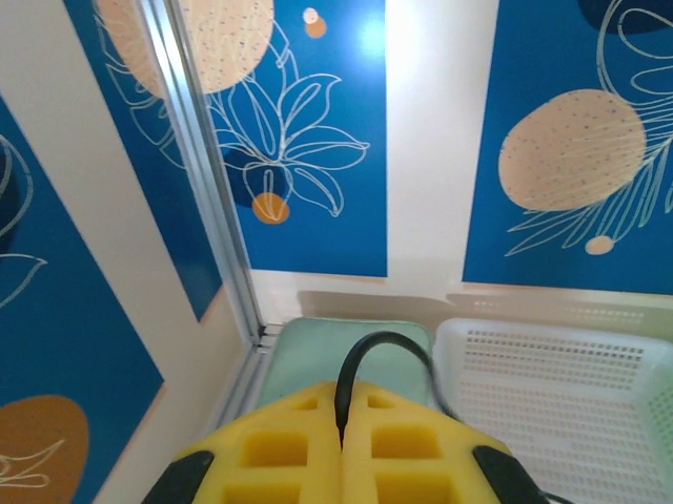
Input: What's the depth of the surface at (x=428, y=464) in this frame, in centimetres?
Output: 6.0
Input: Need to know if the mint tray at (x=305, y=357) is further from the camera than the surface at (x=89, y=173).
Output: Yes
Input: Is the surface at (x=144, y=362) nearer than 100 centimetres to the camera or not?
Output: Yes
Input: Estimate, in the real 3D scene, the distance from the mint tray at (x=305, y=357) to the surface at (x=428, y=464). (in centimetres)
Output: 59.6
